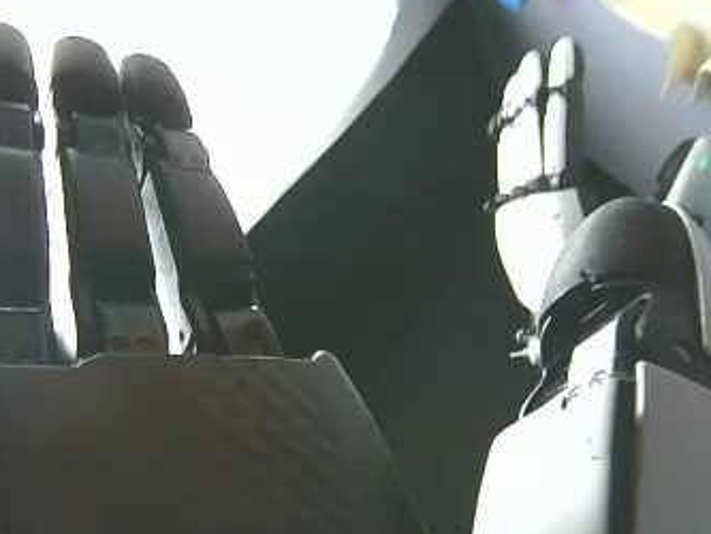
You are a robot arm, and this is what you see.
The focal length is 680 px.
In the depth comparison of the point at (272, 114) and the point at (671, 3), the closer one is the point at (671, 3).
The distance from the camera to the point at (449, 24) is 0.773 meters.
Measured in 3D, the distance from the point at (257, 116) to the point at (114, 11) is 0.176 meters.
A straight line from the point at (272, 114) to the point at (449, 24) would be 0.241 meters long.
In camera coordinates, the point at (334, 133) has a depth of 0.736 meters.
